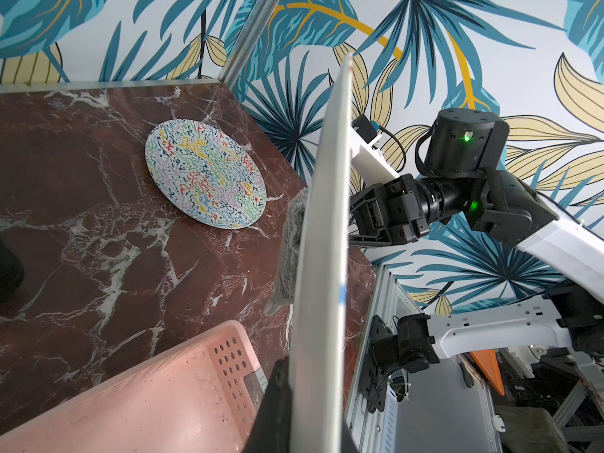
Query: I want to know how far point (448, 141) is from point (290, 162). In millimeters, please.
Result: Approximately 580mm.
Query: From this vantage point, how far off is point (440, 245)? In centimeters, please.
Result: Looks like 74.7cm.
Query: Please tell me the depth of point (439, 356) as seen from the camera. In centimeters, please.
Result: The camera is 48.6cm from point (439, 356).
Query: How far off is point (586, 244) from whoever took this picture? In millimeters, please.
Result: Around 316mm.
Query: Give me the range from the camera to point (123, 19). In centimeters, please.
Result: 42.9cm.
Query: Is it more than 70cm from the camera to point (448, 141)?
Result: no
